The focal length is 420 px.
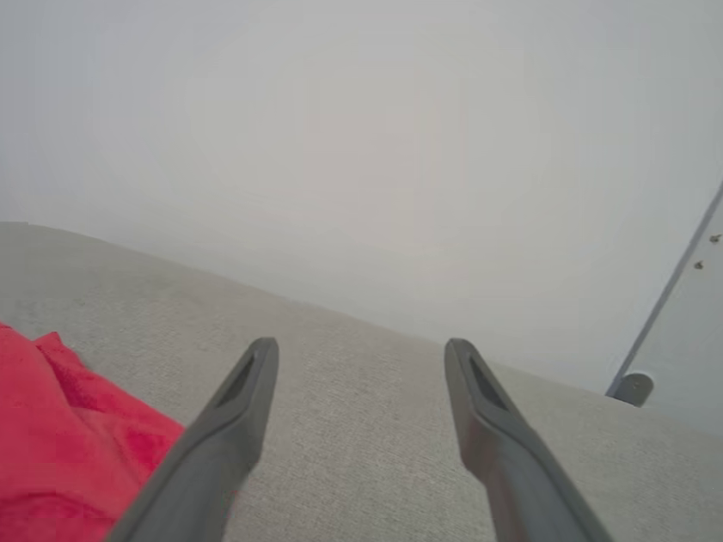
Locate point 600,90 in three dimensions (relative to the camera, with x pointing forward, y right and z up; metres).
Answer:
(0.449, 0.254, 0.192)

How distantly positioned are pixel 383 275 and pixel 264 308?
0.731 ft

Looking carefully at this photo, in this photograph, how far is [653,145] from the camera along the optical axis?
46.0cm

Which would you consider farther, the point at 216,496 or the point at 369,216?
the point at 369,216

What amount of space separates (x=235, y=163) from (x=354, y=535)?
51.0 cm

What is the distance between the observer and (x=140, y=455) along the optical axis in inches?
10.26

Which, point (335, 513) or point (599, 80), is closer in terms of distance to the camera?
point (335, 513)

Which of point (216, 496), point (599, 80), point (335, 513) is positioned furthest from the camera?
point (599, 80)

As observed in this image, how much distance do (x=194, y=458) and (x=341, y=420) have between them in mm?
270

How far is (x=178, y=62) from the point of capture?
56.3cm

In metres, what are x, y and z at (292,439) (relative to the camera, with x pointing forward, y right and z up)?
(0.305, -0.050, -0.122)

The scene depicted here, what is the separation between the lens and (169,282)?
481mm

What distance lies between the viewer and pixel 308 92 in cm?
53.7

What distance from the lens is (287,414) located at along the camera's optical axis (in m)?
0.323

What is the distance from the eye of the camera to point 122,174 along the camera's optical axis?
0.674 meters

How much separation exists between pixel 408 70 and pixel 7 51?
623 mm

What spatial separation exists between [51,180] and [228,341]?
556 mm

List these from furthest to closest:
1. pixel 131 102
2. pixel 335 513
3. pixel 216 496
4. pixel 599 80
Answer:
pixel 131 102, pixel 599 80, pixel 335 513, pixel 216 496

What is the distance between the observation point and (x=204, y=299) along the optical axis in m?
0.456

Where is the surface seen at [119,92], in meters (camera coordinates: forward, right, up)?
(0.606, -0.351, 0.260)

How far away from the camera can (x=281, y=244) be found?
2.147 ft

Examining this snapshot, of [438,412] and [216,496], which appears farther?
[438,412]

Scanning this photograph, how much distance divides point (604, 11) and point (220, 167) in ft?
1.649
